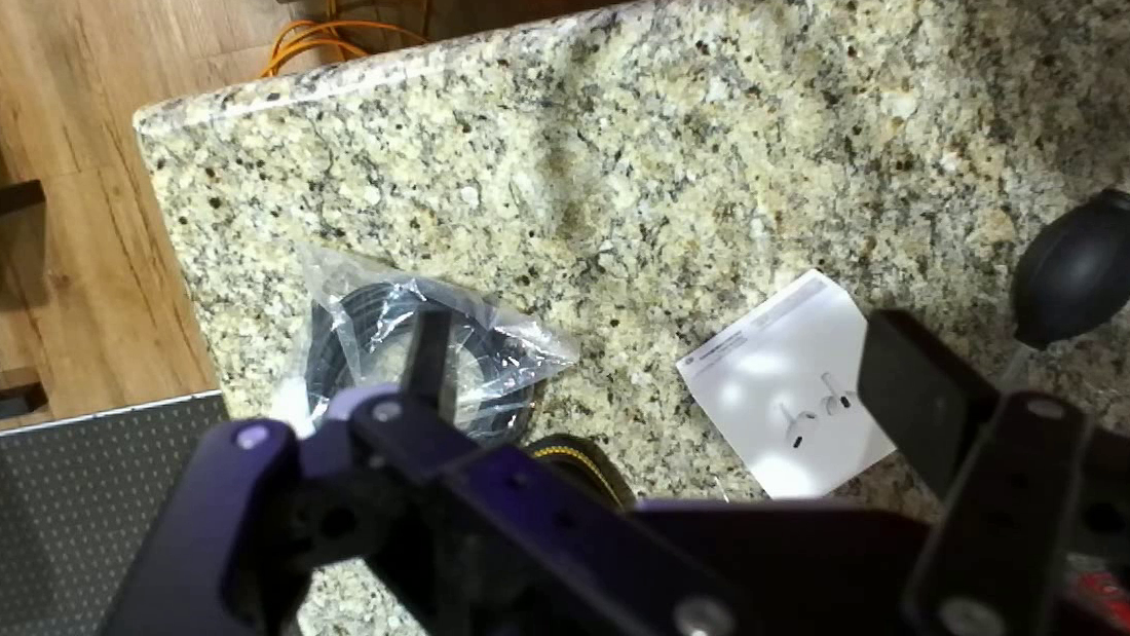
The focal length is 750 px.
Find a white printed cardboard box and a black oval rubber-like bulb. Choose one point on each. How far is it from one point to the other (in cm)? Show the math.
White printed cardboard box: pixel (755, 379), depth ≈ 41.3 cm
Black oval rubber-like bulb: pixel (1084, 268), depth ≈ 39.8 cm
Gap in the image plane ≈ 17.9 cm
Depth gap = 41.3 − 39.8 = 1.5 cm
Straight-line distance = √(gap in the image plane² + depth gap²) = √(17.9² + 1.5²) = 18.0 cm
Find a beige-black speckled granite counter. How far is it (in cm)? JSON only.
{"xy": [642, 174], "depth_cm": 42.8}
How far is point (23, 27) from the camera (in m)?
1.234
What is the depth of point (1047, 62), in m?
0.415
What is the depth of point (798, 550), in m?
0.089
